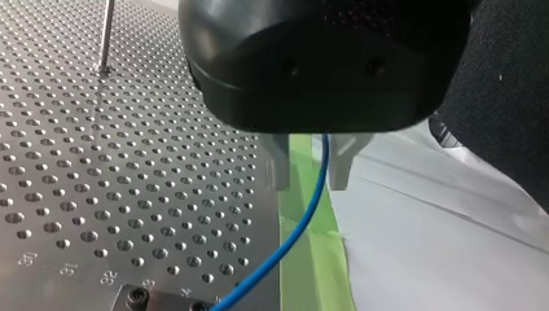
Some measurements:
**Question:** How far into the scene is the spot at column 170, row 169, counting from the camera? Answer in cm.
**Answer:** 31cm.

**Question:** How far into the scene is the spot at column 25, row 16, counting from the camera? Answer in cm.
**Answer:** 47cm.

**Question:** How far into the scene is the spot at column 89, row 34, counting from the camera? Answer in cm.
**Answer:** 49cm.

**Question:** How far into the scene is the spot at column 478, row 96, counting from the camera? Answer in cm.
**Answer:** 68cm.

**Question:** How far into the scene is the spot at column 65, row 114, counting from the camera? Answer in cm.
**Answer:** 32cm.

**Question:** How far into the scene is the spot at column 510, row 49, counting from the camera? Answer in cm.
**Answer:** 63cm.

